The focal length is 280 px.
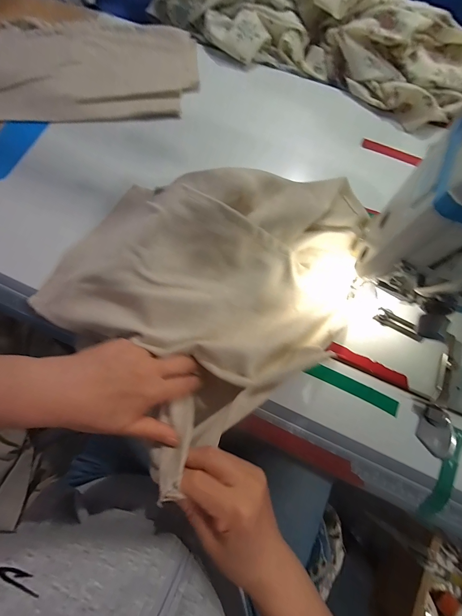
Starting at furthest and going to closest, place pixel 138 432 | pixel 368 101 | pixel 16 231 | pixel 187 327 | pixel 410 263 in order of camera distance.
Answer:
pixel 368 101, pixel 16 231, pixel 187 327, pixel 138 432, pixel 410 263

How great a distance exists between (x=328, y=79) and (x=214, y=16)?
21.2cm

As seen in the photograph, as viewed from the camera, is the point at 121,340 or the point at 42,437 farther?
the point at 42,437

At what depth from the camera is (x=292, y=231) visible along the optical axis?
33.8 cm

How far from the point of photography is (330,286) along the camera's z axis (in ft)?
1.16

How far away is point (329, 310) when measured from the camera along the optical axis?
1.109ft

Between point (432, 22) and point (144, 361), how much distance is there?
60.1cm

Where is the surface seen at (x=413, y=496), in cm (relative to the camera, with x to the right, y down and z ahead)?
(19.9, 20.5, 30.1)

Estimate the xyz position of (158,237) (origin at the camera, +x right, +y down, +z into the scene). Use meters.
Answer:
(-0.078, -0.075, 0.296)

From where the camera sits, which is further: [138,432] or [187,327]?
[187,327]

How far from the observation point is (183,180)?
0.32 m

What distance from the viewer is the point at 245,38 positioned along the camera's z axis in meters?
0.44

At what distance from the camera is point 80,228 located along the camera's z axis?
0.42m

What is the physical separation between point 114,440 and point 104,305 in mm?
292

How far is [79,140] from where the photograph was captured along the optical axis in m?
0.40

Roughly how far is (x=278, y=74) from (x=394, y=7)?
0.17 meters

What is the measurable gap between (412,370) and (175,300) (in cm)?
28.8

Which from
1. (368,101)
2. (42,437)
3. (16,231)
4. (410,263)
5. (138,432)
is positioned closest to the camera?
(410,263)

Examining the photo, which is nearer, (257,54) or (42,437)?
(257,54)

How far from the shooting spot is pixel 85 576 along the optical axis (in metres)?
0.18

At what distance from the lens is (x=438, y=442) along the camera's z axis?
30.7 cm

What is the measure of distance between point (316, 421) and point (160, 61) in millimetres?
606

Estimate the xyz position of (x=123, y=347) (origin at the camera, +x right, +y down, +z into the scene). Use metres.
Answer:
(-0.100, 0.036, 0.257)
